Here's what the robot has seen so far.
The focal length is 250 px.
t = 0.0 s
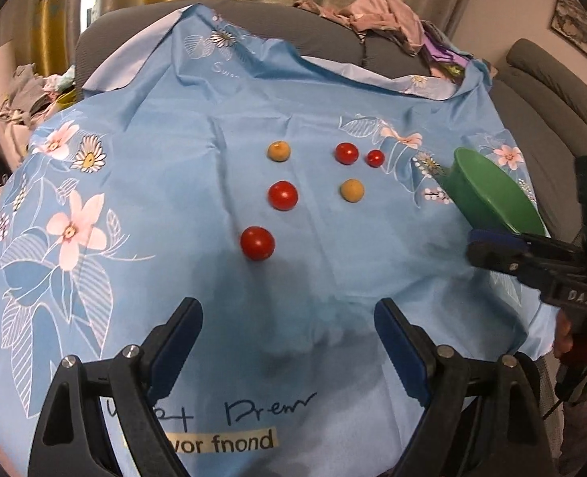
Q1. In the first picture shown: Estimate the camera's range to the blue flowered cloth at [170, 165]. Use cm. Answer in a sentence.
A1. The distance from the camera to the blue flowered cloth at [170, 165] is 22.3 cm.

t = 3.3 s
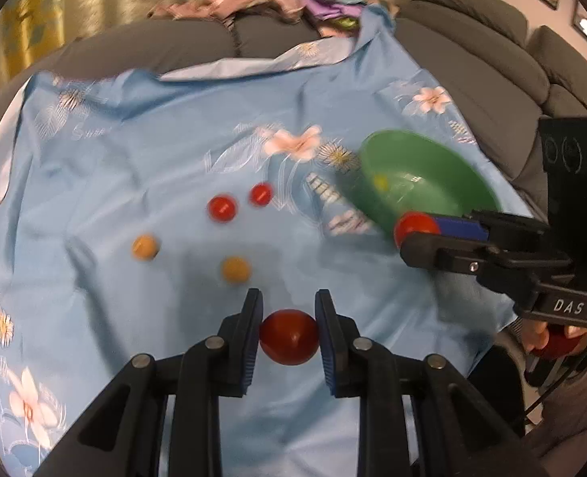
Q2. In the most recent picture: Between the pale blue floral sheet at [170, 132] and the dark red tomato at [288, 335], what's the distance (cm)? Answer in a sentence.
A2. The 3D distance between the pale blue floral sheet at [170, 132] and the dark red tomato at [288, 335] comes to 37.7 cm.

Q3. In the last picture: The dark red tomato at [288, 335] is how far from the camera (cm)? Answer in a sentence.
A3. Measured from the camera, the dark red tomato at [288, 335] is 9.9 cm away.

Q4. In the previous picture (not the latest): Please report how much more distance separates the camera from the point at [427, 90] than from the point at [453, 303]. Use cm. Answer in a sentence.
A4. The point at [427, 90] is more remote from the camera than the point at [453, 303] by 35.6 cm.

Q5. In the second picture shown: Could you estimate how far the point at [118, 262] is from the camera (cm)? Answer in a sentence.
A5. In camera coordinates, the point at [118, 262] has a depth of 20.8 cm.

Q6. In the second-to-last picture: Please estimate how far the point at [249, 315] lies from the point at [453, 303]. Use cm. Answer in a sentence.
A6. The vector from the point at [249, 315] to the point at [453, 303] has a length of 19.3 cm.

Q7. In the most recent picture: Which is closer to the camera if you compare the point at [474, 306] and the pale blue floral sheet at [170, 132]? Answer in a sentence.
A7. Of the point at [474, 306] and the pale blue floral sheet at [170, 132], the lower depth value goes to the point at [474, 306].

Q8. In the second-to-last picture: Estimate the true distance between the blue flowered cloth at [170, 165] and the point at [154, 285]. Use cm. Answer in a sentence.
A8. Between the blue flowered cloth at [170, 165] and the point at [154, 285], the distance is 12.8 cm.

